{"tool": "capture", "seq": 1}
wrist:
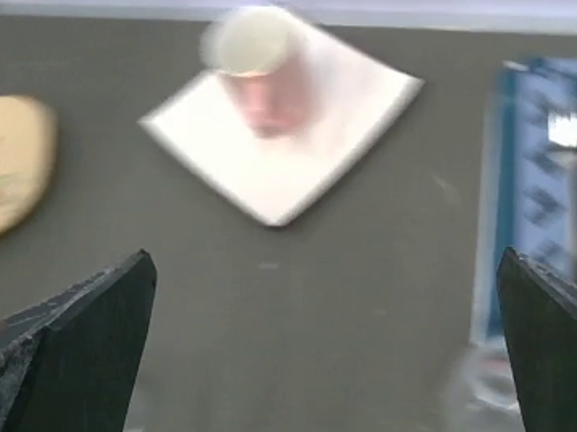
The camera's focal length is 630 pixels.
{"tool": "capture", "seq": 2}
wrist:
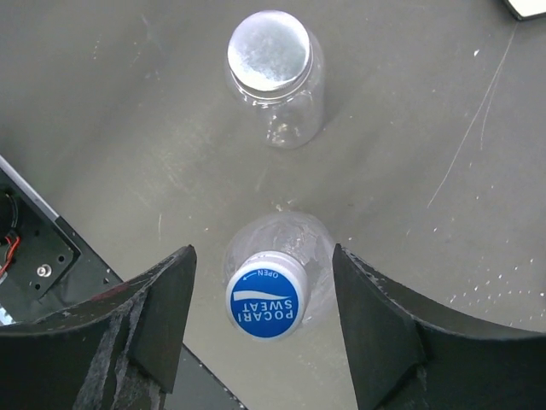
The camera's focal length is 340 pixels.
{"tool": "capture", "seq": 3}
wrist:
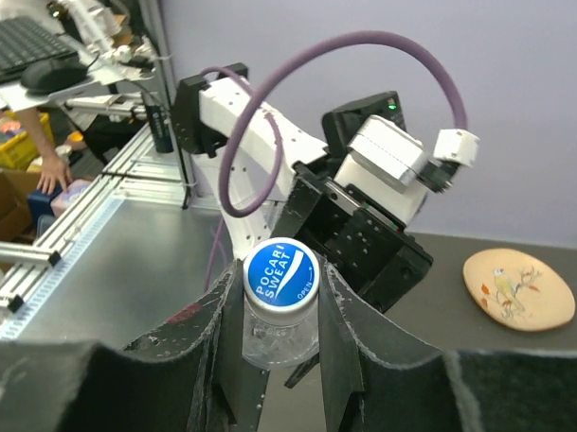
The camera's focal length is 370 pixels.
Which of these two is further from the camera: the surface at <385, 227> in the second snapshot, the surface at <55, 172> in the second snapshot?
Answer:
The surface at <55, 172> in the second snapshot.
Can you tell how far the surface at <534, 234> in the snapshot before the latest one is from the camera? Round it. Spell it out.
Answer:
Thirty centimetres.
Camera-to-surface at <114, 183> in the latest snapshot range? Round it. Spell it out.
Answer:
One hundred one centimetres.
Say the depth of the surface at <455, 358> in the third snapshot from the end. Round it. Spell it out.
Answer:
Fifty-one centimetres.
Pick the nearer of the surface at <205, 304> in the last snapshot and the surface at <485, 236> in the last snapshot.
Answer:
The surface at <205, 304> in the last snapshot.
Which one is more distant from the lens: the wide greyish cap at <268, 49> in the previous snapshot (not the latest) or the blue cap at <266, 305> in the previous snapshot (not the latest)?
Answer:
The wide greyish cap.
